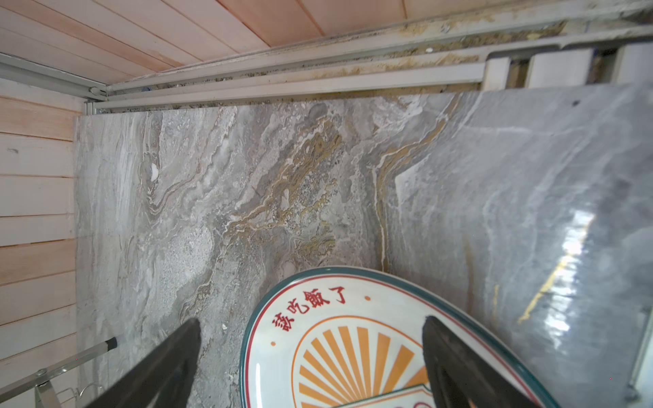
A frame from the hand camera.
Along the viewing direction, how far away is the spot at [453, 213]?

0.121 m

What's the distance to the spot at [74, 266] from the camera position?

0.483 m

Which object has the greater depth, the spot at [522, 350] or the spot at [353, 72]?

the spot at [353, 72]

